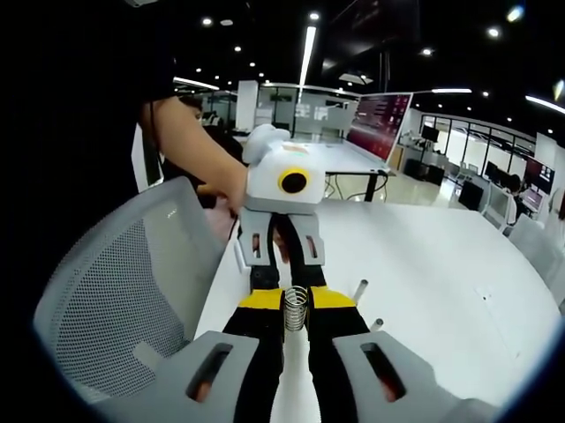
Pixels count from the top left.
Prompt: the camera and pixel (x=294, y=195) less than 8 centimeters apart? True or false?
Response: false

Prompt: Say whether pixel (x=331, y=227) is located less than 120 centimeters from the camera that shot this. True or false?
Response: true

Prompt: By what amount is pixel (x=439, y=209) deeper than pixel (x=342, y=272) in cm? Just the number.
Response: 30.5

Prompt: distance from camera to pixel (x=175, y=151) in cm? Just the number.
Response: 24.1

Prompt: Find the distance between pixel (x=303, y=64) and the camera. In cm, please. Just the number.
Response: 369.5

Prompt: the camera and pixel (x=317, y=132) less than 230 centimeters apart? True or false?
Response: false

Prompt: Any idea how far pixel (x=342, y=272) is from pixel (x=331, y=227) in cm? Just the number.
Response: 15.9

Prompt: How far is pixel (x=439, y=209) away from pixel (x=294, y=195) in cm? Just the number.
Response: 80.6

